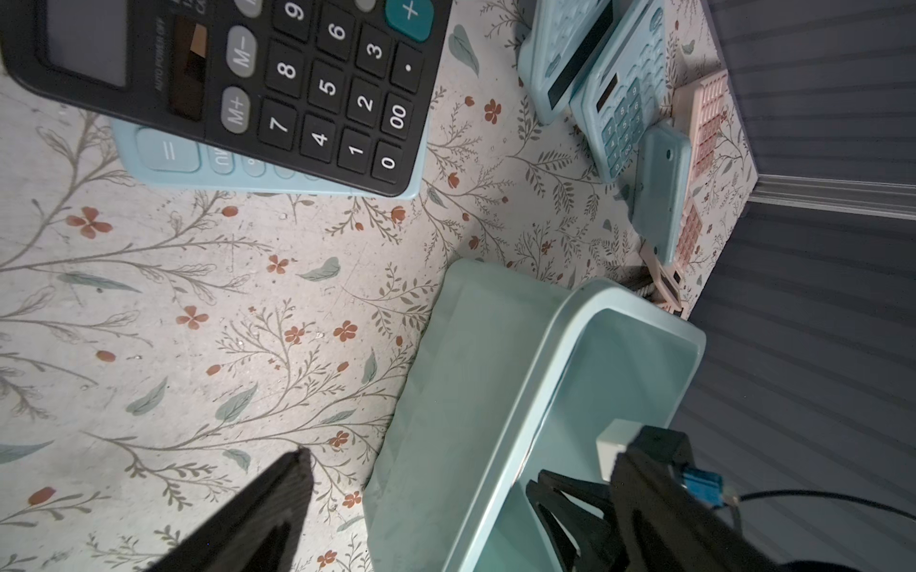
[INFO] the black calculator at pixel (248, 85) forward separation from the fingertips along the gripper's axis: 9.6 centimeters
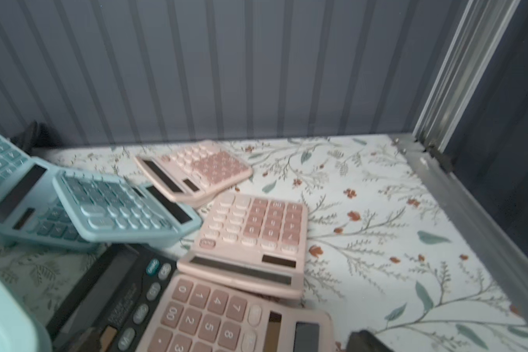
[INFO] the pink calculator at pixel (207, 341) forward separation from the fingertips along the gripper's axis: 7.9 centimeters
